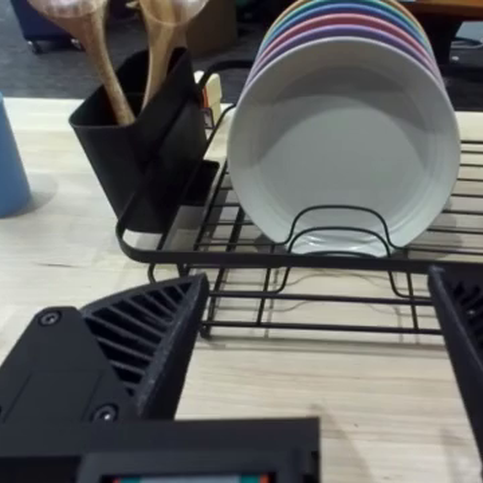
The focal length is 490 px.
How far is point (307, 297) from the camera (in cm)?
34.1
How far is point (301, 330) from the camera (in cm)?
36.1
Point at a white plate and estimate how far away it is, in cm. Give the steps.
Pixel: (342, 140)
Opposite edges: (230, 138), (459, 143)
Size in pixels = √((459 − 230)² + (143 − 138)²) = 229 px
Actual size ≈ 17.2 cm
Depth = focal length × actual size / size in pixels = 490 × 17.2 / 229 = 36.8 cm
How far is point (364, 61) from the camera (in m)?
0.351
